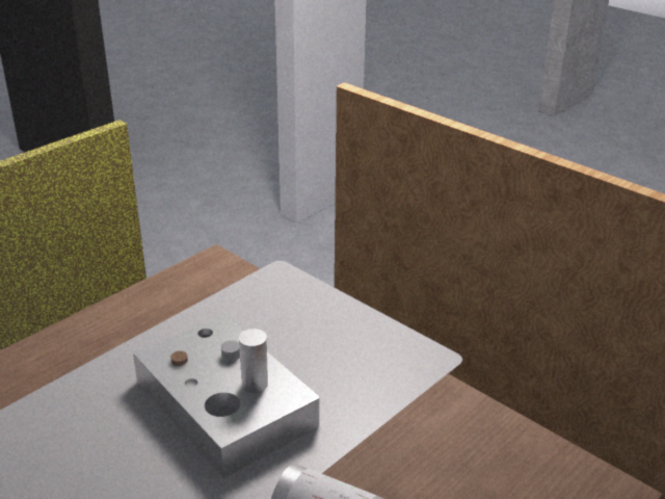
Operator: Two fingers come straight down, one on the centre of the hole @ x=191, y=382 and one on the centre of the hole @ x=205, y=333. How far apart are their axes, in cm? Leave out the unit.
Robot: 9.4
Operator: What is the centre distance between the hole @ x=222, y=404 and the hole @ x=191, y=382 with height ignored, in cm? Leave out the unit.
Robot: 5.3
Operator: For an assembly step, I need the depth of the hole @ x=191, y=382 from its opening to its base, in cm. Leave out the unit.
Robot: 0.4
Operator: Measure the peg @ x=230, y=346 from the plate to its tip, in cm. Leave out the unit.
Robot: 1.4
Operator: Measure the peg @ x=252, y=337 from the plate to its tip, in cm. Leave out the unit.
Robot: 6.8
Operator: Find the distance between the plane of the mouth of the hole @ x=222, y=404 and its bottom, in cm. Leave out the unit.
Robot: 2.3
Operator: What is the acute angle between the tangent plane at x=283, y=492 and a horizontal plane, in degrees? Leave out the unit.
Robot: 32
